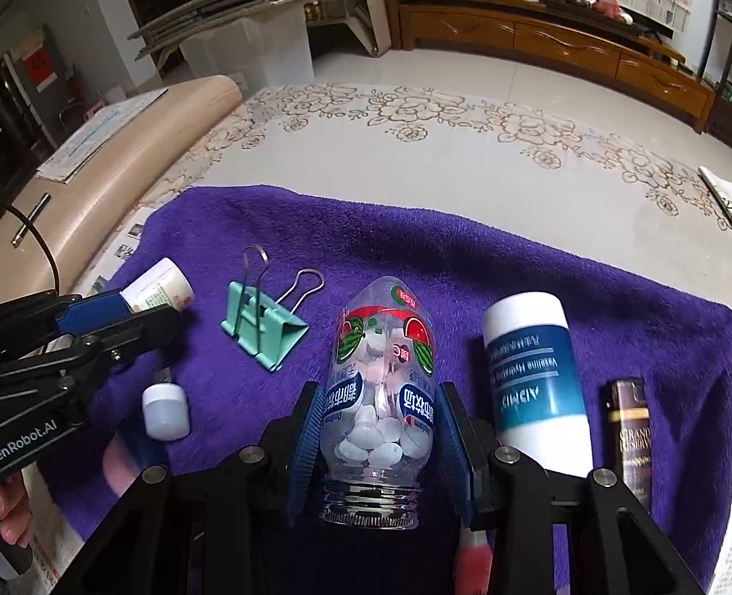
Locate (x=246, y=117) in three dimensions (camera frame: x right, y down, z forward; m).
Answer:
(-0.136, -0.203, 0.322)

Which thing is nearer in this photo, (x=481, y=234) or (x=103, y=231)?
(x=481, y=234)

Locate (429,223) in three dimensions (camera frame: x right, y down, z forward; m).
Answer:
(0.028, -0.033, 0.143)

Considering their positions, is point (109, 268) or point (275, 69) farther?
point (275, 69)

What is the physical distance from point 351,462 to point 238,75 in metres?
1.543

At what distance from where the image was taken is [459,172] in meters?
0.215

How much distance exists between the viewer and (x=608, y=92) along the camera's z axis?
3.659 feet

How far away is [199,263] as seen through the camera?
0.185 m

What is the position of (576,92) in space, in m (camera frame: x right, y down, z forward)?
(0.969, -0.970, 1.112)

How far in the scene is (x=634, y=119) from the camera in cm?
98.7

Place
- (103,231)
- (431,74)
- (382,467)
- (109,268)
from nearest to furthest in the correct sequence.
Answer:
(382,467) → (109,268) → (103,231) → (431,74)

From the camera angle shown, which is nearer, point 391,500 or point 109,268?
point 391,500

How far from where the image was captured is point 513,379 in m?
0.102

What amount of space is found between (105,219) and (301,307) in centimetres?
24.7

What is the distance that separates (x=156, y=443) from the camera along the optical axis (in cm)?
13.0

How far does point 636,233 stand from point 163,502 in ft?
0.890

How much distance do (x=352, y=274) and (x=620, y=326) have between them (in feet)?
0.444

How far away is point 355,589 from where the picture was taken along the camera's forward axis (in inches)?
3.70

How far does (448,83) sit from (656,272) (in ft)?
4.568

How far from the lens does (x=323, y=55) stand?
5.365ft

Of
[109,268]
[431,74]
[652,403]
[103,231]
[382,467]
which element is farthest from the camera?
[431,74]

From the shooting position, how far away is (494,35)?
122.0 cm

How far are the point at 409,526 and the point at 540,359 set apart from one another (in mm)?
68
